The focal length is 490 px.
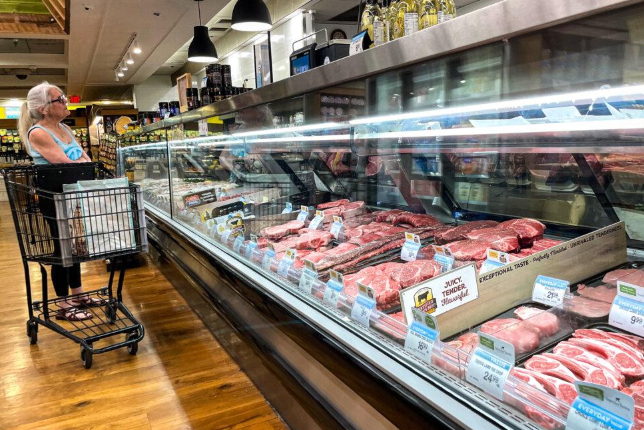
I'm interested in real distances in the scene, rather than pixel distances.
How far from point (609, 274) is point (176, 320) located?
2914 millimetres

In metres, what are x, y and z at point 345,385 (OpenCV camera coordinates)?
(0.08, 0.57, 1.62)

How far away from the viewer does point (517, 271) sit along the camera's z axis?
5.15 feet

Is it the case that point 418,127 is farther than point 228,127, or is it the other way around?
point 228,127

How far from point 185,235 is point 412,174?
72.7 inches

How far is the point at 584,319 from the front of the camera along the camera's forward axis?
1428 millimetres

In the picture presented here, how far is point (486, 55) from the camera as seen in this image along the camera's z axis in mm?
1233

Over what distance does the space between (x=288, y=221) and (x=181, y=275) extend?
4.45 feet

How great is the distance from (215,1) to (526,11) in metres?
7.18

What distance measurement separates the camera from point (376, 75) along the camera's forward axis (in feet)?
5.48

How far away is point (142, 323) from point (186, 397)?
4.13 feet

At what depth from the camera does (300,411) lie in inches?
79.9

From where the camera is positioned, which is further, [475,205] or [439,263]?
[475,205]

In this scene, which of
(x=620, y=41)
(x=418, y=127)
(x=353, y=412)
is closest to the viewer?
(x=620, y=41)

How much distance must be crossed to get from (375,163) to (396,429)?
1.92m

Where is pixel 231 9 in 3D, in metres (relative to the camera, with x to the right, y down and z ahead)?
(-1.67, -3.78, 9.16)

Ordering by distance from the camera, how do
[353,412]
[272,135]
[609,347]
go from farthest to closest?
1. [272,135]
2. [353,412]
3. [609,347]

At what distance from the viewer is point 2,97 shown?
19.5 meters

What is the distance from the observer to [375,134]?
7.34 ft

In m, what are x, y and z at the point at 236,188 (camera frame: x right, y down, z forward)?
(-0.69, -0.21, 3.98)

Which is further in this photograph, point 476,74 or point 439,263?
point 439,263

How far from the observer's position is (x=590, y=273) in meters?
1.72

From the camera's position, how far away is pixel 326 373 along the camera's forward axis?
1745 mm
